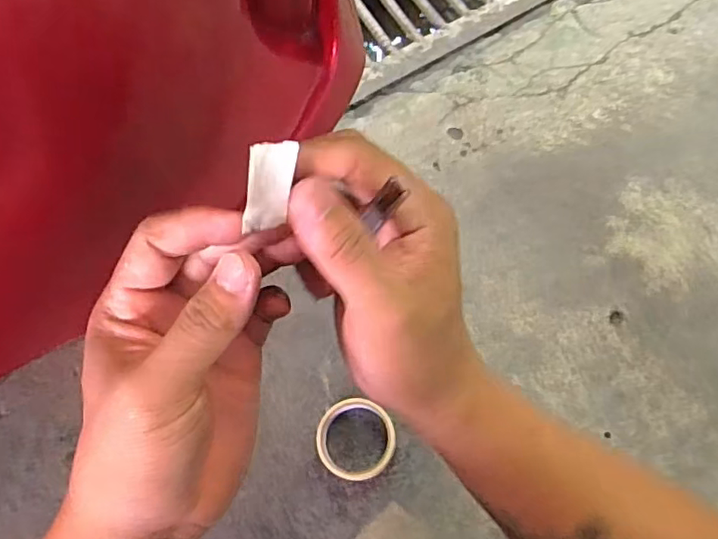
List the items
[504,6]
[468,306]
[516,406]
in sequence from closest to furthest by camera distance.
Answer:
[516,406] → [468,306] → [504,6]

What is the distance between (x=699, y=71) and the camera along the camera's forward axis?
2.954ft

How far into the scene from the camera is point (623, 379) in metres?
0.724

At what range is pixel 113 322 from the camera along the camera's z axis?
0.802ft

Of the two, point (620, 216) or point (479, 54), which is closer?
point (620, 216)

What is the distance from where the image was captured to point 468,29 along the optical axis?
38.23 inches

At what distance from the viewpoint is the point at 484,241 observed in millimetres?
791

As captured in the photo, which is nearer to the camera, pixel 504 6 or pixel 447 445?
pixel 447 445

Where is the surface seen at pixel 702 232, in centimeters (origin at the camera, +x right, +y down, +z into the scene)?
(46.5, -5.0, 79.1)

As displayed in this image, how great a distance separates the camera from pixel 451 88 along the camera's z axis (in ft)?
3.017

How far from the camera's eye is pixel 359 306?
9.10 inches

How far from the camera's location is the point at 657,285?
2.499 ft

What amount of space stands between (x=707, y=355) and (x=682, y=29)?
0.542 meters

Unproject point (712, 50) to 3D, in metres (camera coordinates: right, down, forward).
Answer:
(0.551, -0.342, 0.912)

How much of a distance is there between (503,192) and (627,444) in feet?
1.177

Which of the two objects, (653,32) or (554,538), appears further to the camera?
(653,32)

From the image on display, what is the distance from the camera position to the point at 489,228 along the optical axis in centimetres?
79.8

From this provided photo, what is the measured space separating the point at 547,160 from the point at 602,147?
0.278 ft

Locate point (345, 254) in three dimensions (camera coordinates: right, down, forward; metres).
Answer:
(-0.005, -0.006, 0.220)

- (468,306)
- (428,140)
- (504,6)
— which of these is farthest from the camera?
(504,6)

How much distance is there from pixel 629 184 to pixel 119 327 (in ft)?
2.531

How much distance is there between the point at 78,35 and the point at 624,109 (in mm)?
815

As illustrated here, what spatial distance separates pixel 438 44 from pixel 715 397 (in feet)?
2.157
